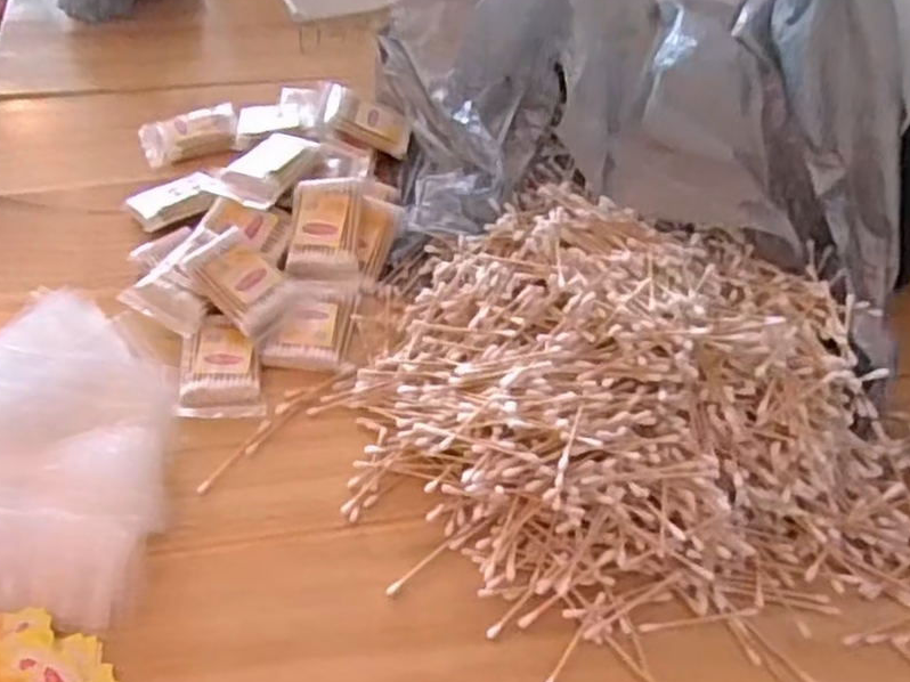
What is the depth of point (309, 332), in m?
0.59
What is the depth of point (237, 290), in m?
0.59
